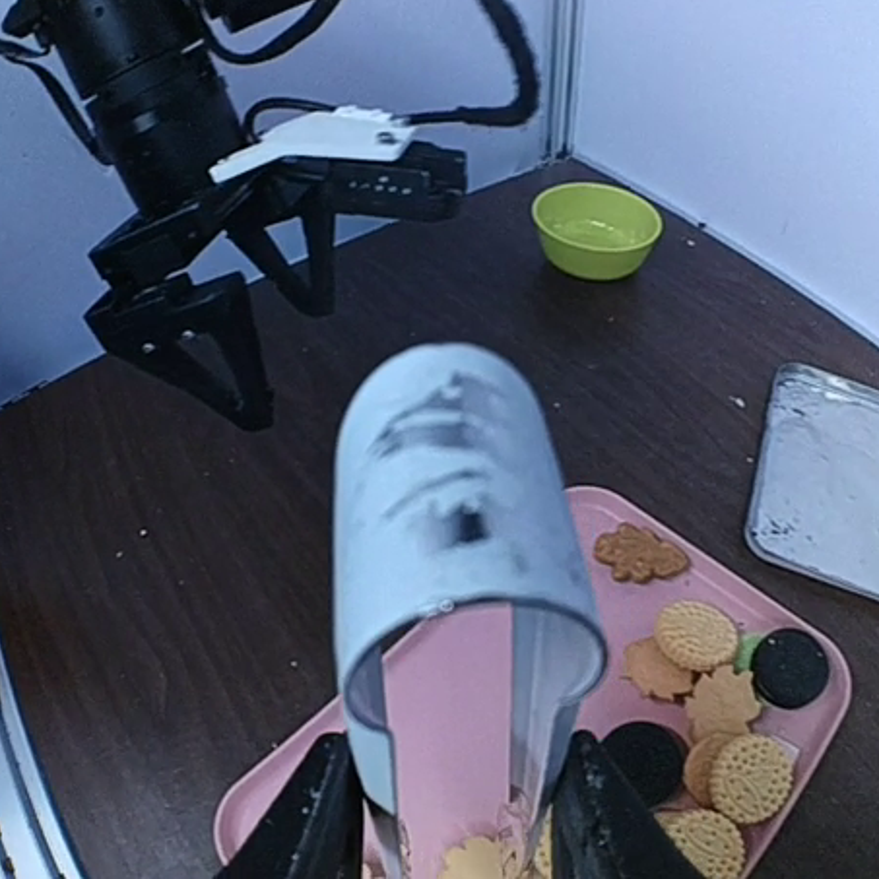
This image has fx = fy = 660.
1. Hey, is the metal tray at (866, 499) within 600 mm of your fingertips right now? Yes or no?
yes
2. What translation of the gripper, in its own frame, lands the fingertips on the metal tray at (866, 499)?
right: 293 mm, then down: 131 mm, then forward: 276 mm
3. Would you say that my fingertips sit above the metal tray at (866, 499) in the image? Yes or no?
no
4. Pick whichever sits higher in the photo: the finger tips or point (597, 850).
the finger tips
